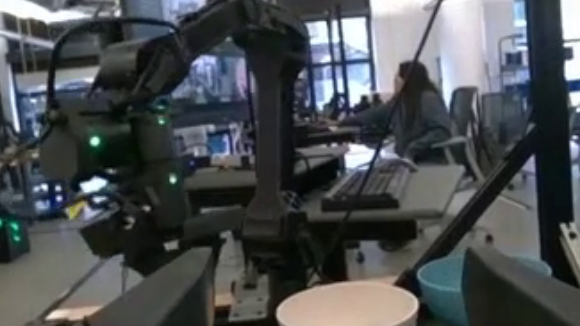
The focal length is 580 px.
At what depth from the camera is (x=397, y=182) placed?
1.347m

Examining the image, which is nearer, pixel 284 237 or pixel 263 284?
pixel 284 237

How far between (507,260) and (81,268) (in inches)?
186.51

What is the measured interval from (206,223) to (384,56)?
5.088 m

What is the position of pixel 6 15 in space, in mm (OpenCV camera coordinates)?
(-2775, -1446, 5641)

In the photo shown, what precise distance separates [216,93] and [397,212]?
1.990ft

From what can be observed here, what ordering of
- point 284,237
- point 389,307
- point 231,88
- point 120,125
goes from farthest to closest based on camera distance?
point 231,88, point 284,237, point 389,307, point 120,125

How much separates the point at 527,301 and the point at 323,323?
0.597m

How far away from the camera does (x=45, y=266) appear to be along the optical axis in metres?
4.634

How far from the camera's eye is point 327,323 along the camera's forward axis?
2.155ft

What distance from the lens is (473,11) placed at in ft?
16.424

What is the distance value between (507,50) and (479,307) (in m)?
5.314

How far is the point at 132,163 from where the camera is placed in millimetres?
543

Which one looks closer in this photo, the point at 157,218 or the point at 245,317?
the point at 157,218

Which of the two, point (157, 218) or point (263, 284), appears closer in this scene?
point (157, 218)

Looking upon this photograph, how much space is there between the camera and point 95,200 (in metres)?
0.525

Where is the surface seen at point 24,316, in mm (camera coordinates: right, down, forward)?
(-1645, 951, 3528)

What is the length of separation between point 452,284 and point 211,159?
90.1cm

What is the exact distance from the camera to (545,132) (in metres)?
0.754

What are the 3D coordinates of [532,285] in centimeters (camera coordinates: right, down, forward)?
(3.6, 1.9, 8.6)

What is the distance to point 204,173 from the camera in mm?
1395

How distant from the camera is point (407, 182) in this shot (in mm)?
1419

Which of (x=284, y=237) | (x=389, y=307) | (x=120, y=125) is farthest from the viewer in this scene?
(x=284, y=237)
